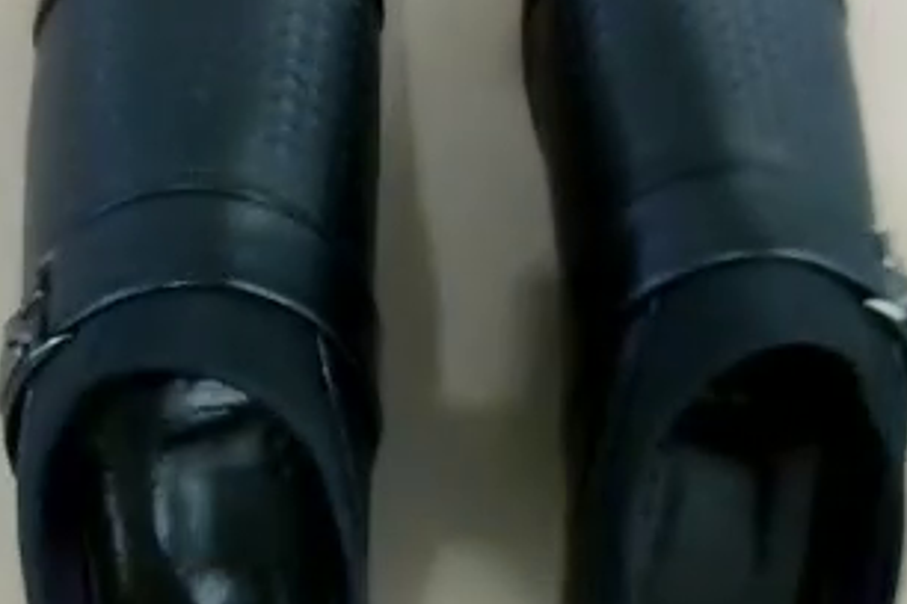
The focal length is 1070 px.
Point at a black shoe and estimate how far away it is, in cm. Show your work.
Location: (188, 383)
Endpoints: (25, 297), (372, 300)
Span in the image = √((372 - 25)² + (300 - 297)²) = 347 px
Physical span ≈ 7.1 cm
Depth = focal length · physical span / span in the image = 1070 · 7.1 / 347 = 21.9 cm
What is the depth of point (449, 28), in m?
0.266
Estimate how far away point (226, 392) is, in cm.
20.3
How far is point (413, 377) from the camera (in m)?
0.281
